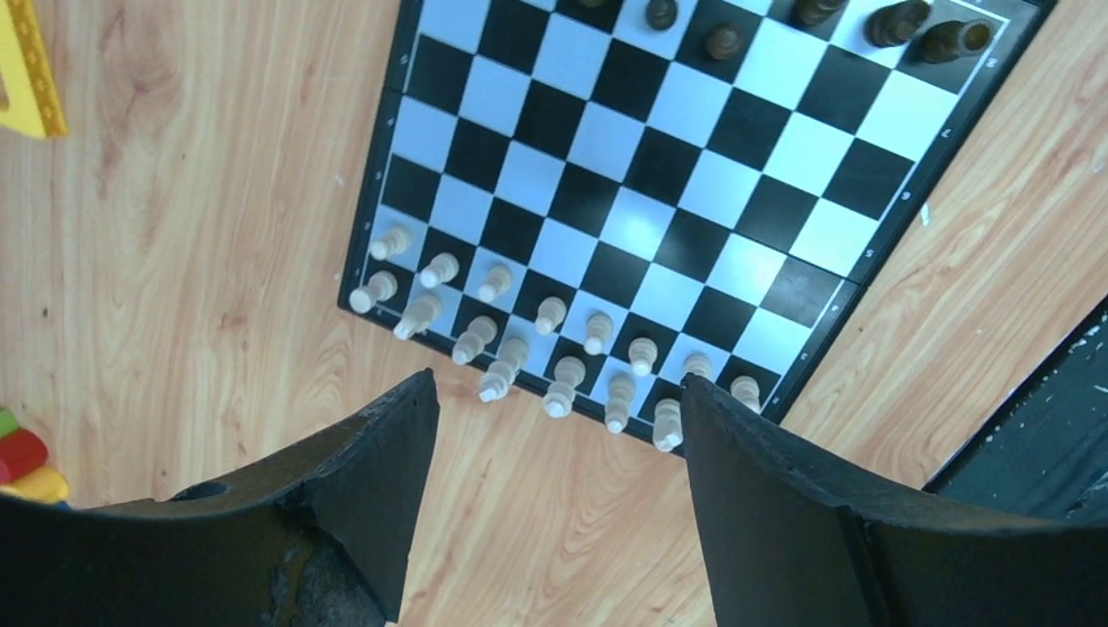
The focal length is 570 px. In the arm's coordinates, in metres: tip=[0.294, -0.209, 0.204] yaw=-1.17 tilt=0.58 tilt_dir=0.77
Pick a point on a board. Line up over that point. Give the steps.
Board: pixel (686, 188)
Spot straight below the gripper: (632, 244)
Error right in the picture ≈ 0.027 m
Error up in the picture ≈ 0.031 m
Picture right, in the arm's axes = (cos(yaw), sin(yaw)) = (cos(-1.17), sin(-1.17)) = (0.390, -0.921)
Picture up, in the arm's axes = (-sin(yaw), cos(yaw)) = (0.921, 0.390)
Move = error right × picture right + error up × picture up = 0.027 × (0.390, -0.921) + 0.031 × (0.921, 0.390) = (0.039, -0.013) m
Goal = tip + move = (0.294, -0.209) + (0.039, -0.013) = (0.333, -0.222) m
Distance to move = √(0.039² + (-0.013)²) = 0.041 m
Lined up to begin with (within 0.02 m)? 0.041 ≥ 0.02, so no
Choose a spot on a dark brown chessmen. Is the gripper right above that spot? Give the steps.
Dark brown chessmen: pixel (725, 38)
Spot straight below the gripper: (632, 244)
Error right in the picture ≈ 0.038 m
Error up in the picture ≈ 0.100 m
Picture right, in the arm's axes = (cos(yaw), sin(yaw)) = (cos(-1.17), sin(-1.17)) = (0.390, -0.921)
Picture up, in the arm's axes = (-sin(yaw), cos(yaw)) = (0.921, 0.390)
Move = error right × picture right + error up × picture up = 0.038 × (0.390, -0.921) + 0.100 × (0.921, 0.390) = (0.107, 0.004) m
Goal = tip + move = (0.294, -0.209) + (0.107, 0.004) = (0.401, -0.205) m
Distance to move = √(0.107² + 0.004²) = 0.107 m
Lined up (within 0.02 m)? 0.107 ≥ 0.02, so no
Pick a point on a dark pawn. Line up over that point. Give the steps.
Dark pawn: pixel (955, 39)
Spot straight below the gripper: (632, 244)
Error right in the picture ≈ 0.128 m
Error up in the picture ≈ 0.099 m
Picture right, in the arm's axes = (cos(yaw), sin(yaw)) = (cos(-1.17), sin(-1.17)) = (0.390, -0.921)
Picture up, in the arm's axes = (-sin(yaw), cos(yaw)) = (0.921, 0.390)
Move = error right × picture right + error up × picture up = 0.128 × (0.390, -0.921) + 0.099 × (0.921, 0.390) = (0.141, -0.079) m
Goal = tip + move = (0.294, -0.209) + (0.141, -0.079) = (0.435, -0.288) m
Distance to move = √(0.141² + (-0.079)²) = 0.162 m
Lined up to begin with (within 0.02 m)? 0.162 ≥ 0.02, so no
